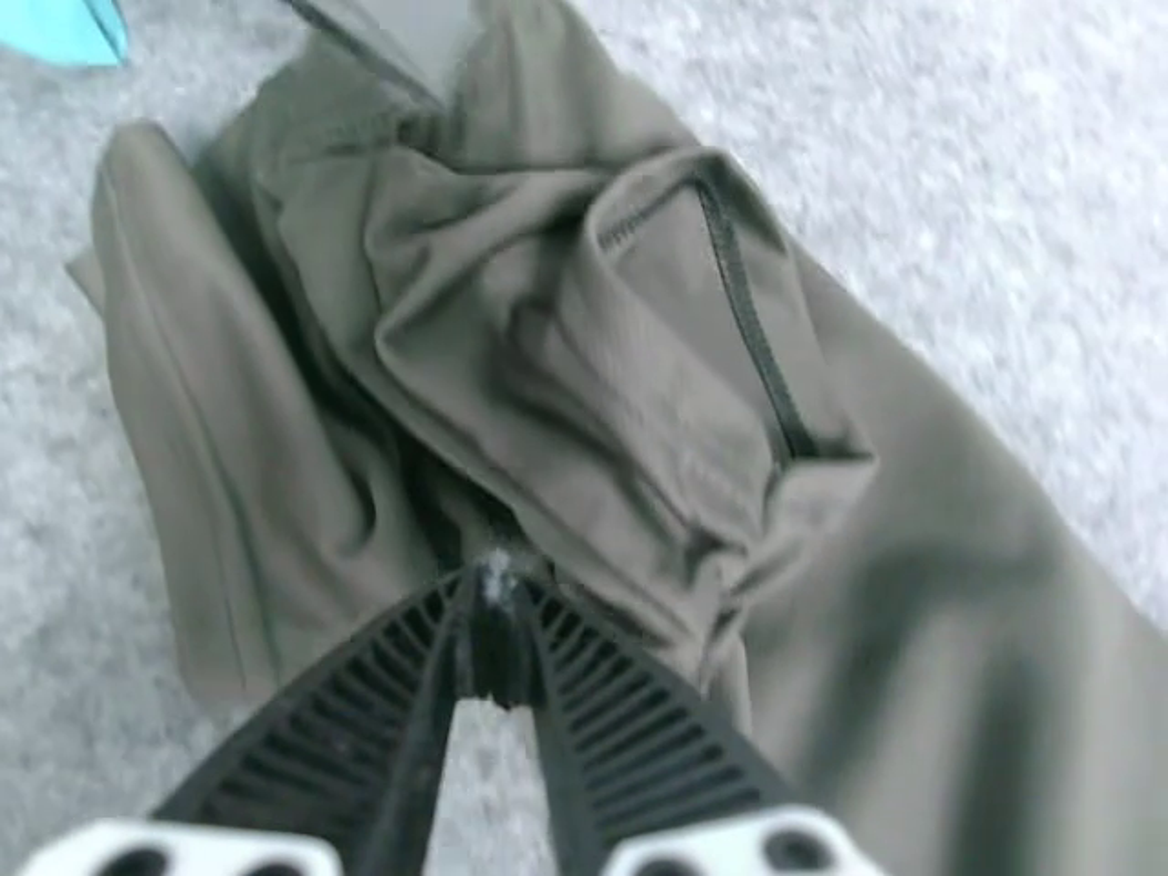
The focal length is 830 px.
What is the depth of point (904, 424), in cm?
18.9
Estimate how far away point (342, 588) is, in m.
0.15
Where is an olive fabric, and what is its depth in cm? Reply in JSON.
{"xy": [420, 336], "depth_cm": 15.6}
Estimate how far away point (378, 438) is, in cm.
16.4
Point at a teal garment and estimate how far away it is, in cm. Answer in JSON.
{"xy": [59, 31], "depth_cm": 19.5}
